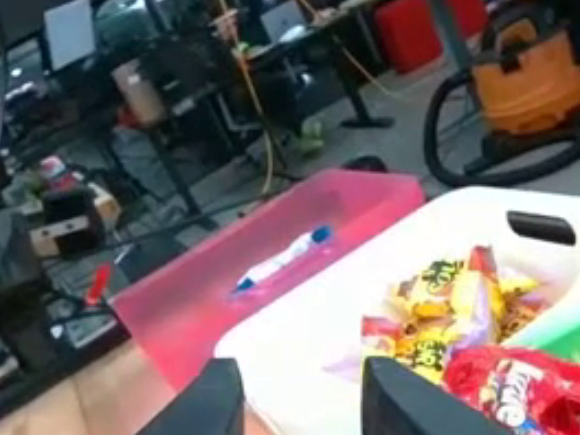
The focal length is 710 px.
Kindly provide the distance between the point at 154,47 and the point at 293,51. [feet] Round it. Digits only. 3
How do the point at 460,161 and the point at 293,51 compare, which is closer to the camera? point at 460,161
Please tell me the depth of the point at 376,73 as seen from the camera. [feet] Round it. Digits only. 16
